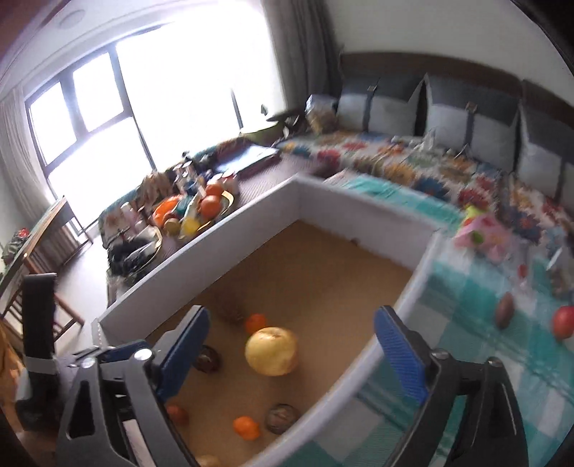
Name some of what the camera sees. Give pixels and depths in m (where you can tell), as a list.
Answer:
- smooth yellow fruit (272, 350): 0.215 m
- teal checked cloth (477, 345)
- red fruit (562, 322)

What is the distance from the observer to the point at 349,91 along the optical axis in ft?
3.697

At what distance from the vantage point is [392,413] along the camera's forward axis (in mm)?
184

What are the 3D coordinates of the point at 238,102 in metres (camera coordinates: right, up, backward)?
(-0.747, 2.109, -2.656)

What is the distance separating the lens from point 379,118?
3.424ft

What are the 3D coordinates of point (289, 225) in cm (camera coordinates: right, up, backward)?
(-0.1, 4.5, -46.6)

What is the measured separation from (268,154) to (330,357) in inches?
37.76

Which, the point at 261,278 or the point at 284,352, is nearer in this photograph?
the point at 284,352

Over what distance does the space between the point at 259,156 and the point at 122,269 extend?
802mm

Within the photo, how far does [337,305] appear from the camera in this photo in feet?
1.021

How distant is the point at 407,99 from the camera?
35.95 inches

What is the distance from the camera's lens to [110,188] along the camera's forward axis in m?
2.025

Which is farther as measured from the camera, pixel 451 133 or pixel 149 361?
pixel 451 133

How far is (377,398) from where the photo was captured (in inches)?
8.03

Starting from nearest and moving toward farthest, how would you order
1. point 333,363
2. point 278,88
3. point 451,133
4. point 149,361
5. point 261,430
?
point 149,361 < point 261,430 < point 333,363 < point 451,133 < point 278,88

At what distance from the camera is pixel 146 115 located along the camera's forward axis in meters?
1.965

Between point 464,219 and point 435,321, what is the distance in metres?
0.285

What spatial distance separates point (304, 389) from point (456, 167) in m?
1.012
